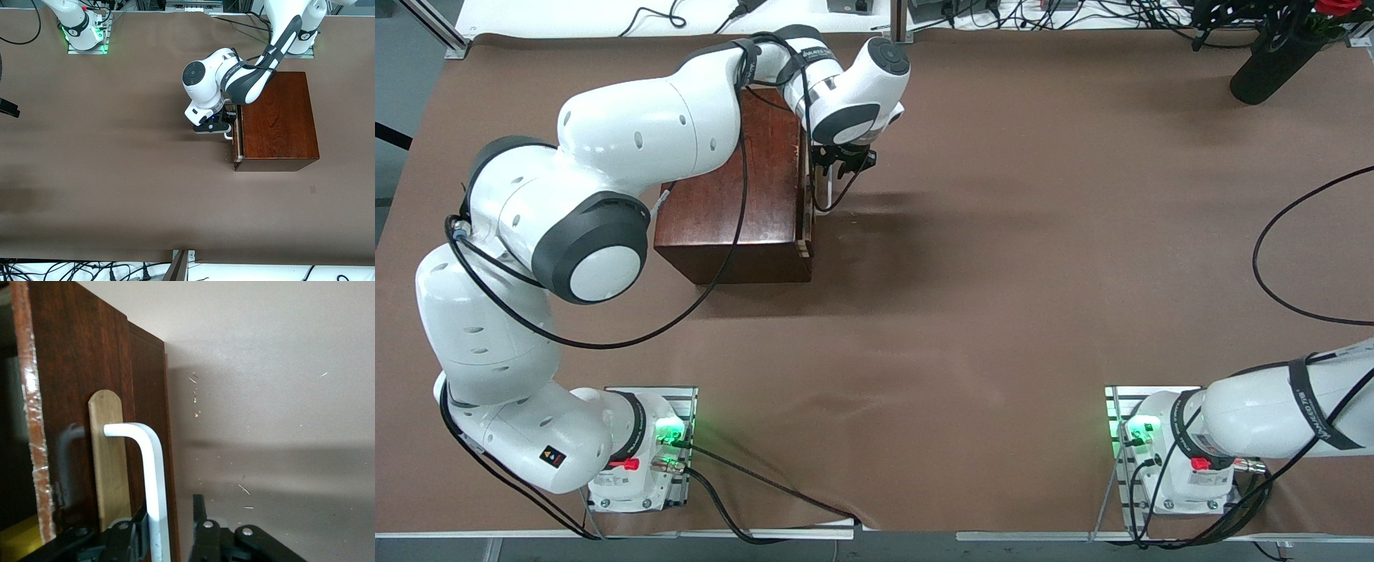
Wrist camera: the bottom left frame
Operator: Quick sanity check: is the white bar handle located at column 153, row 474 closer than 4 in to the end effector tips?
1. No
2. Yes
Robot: 2
